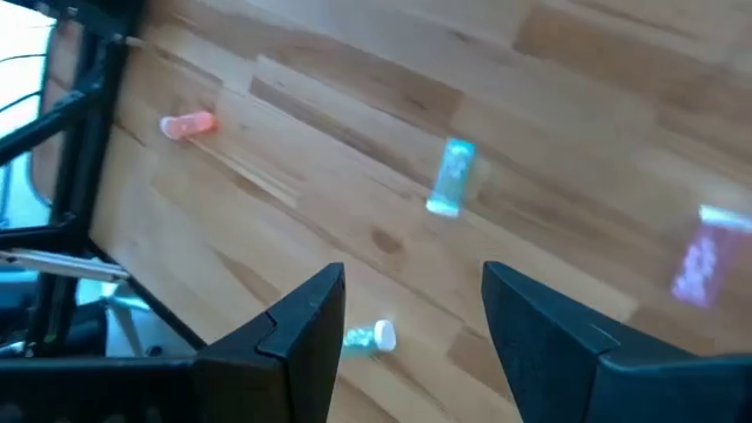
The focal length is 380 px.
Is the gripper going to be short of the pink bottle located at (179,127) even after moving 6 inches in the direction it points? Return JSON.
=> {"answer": true}
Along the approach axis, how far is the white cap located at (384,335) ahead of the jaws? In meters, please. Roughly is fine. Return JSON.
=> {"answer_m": 0.21}
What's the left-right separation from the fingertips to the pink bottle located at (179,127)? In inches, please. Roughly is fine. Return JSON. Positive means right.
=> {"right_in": -10}
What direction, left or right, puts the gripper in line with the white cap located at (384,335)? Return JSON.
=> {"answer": "left"}
